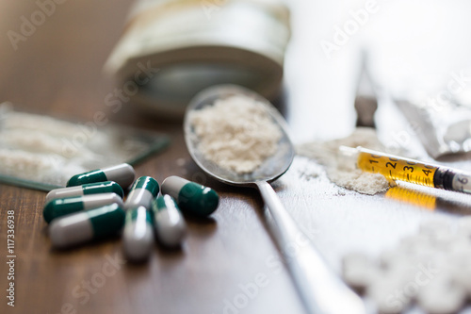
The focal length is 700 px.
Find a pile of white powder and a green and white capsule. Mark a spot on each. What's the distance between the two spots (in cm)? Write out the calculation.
Pile of white powder: pixel (345, 168), depth ≈ 20.6 cm
Green and white capsule: pixel (78, 205), depth ≈ 18.2 cm
Offset across the image ≈ 7.4 cm
Depth offset = 20.6 - 18.2 = 2.4 cm
Straight-line distance = √(offset across the image² + depth offset²) = √(7.4² + 2.4²) = 7.8 cm
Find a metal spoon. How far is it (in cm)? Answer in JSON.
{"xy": [284, 226], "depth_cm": 17.7}
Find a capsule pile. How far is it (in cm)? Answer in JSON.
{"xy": [126, 215], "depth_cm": 18.0}
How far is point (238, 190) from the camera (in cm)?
19.9
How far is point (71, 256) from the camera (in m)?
0.173
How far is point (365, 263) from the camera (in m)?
0.165
